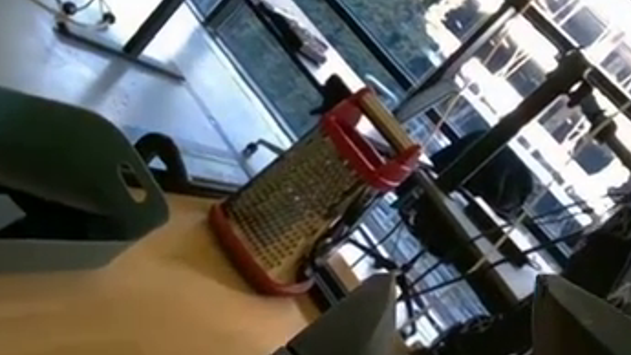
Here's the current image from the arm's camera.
<question>Pixel [611, 24] is how far from the camera?</question>
<answer>That's 3.25 m.</answer>
<question>Please determine how far apart pixel [275, 11] and pixel [176, 130] are.</question>
<answer>roughly 0.96 m</answer>
<question>how about pixel [160, 321], is it farther than 0.4 m from the camera</question>
<answer>yes</answer>
<question>Estimate how far from the lens pixel [176, 130] is.</question>
<answer>About 3.23 m from the camera.</answer>
<question>How far is pixel [611, 24] from pixel [333, 158]?</question>
<answer>Looks like 3.17 m.</answer>
